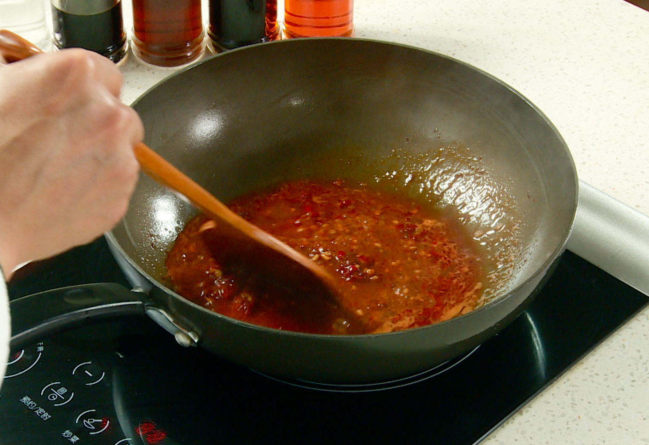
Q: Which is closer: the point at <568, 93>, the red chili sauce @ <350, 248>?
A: That would be the red chili sauce @ <350, 248>.
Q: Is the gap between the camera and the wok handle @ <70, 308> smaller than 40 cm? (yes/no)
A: no
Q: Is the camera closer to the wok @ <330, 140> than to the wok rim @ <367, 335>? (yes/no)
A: no
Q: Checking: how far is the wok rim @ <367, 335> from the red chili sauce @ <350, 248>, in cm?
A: Just about 20.6 cm.
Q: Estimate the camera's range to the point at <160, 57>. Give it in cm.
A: Approximately 96.1 cm.
